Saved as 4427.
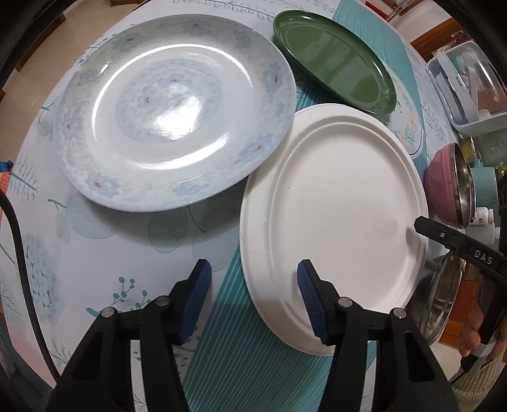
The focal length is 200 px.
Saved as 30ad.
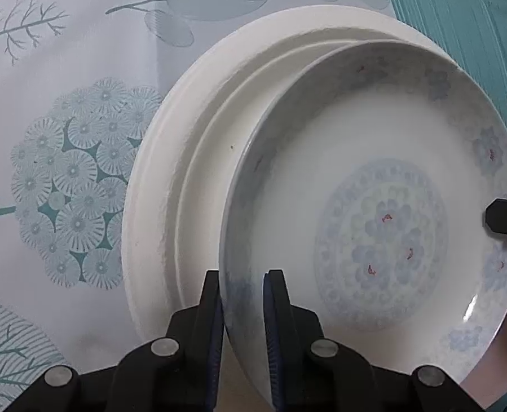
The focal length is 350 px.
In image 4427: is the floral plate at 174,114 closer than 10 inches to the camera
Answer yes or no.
Yes
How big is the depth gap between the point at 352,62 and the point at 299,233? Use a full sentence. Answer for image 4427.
The difference in camera distance, the point at 352,62 minus the point at 299,233, is 1.3 inches.
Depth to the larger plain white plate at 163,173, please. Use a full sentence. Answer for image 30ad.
Relative to the camera, the larger plain white plate at 163,173 sits at a depth of 4.6 inches.
